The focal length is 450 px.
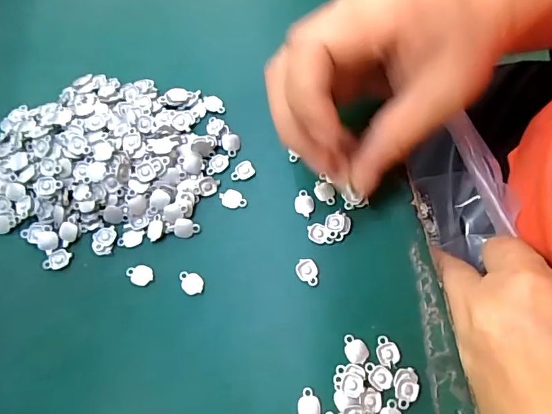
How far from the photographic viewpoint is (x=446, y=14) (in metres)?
0.182

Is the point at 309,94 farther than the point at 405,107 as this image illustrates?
No

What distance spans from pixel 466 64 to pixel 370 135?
5.0 cm

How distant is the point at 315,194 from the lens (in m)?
0.236

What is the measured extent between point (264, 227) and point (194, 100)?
0.288 ft

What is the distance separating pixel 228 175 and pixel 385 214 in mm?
86

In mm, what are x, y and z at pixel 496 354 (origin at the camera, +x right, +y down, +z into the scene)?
(88, 59, 177)

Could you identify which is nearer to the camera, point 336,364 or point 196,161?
point 336,364

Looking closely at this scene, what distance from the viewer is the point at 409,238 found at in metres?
0.223

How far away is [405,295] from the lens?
213 millimetres

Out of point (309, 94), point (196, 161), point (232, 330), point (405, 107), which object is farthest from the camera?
point (196, 161)

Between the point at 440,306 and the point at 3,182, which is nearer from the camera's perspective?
the point at 440,306

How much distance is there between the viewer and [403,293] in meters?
0.213

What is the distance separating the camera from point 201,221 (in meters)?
0.237

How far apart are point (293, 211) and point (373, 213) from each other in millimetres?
41

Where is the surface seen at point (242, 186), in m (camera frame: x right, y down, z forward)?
(-0.018, -0.011, 0.243)

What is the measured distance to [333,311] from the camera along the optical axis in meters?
0.213

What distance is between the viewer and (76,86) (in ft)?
0.889

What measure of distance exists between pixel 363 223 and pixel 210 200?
0.265 feet

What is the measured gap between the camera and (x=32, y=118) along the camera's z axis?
10.32 inches

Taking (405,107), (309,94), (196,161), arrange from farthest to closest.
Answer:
1. (196,161)
2. (405,107)
3. (309,94)

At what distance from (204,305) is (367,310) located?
78 mm

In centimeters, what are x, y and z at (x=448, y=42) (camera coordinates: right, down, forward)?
(7.1, -6.7, 18.3)
